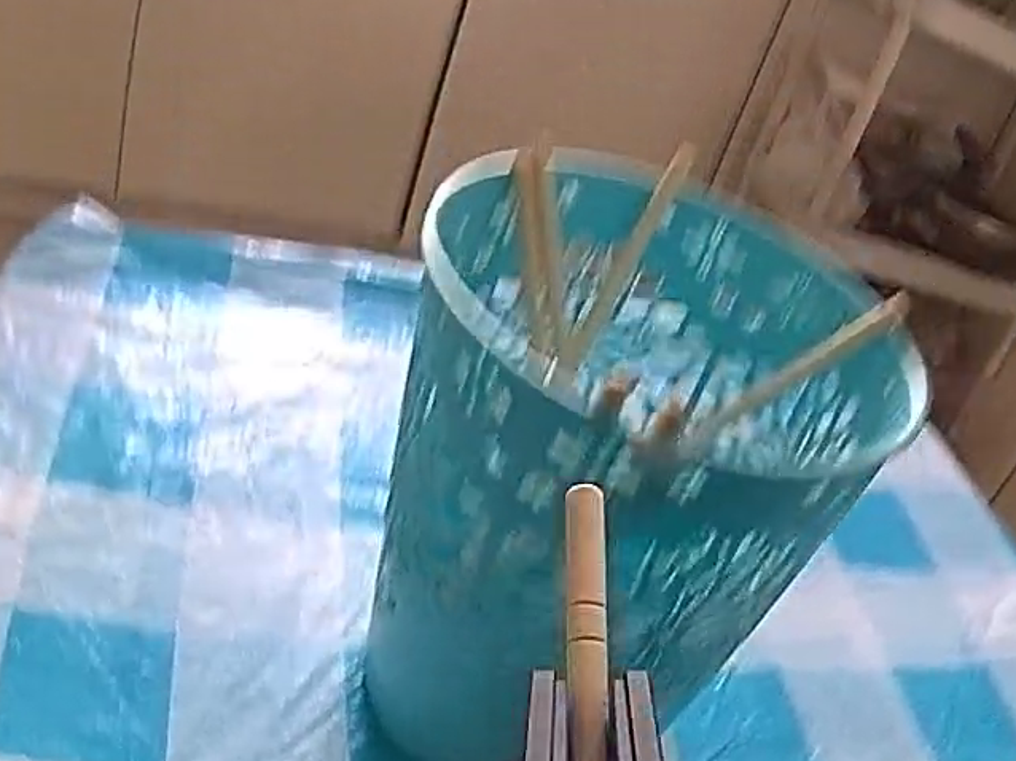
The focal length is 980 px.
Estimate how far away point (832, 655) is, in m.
0.385
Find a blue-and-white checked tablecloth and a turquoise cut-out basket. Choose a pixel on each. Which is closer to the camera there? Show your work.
Blue-and-white checked tablecloth: at (134, 534), depth ≈ 31.6 cm
Turquoise cut-out basket: at (516, 534), depth ≈ 21.3 cm
Compare the depths: 21.3 < 31.6
Closer to the camera: turquoise cut-out basket
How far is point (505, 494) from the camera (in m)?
0.209
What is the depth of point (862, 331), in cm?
25.1
